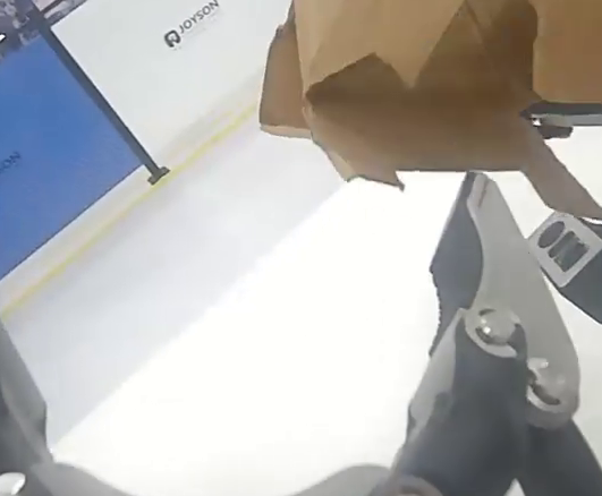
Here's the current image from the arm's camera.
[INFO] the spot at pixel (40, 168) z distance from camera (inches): 123.9
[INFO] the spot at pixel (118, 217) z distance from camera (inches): 135.2
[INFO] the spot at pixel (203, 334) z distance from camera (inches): 27.6
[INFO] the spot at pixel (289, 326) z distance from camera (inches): 24.8
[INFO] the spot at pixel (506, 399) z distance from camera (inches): 3.3
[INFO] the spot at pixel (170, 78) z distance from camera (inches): 127.3
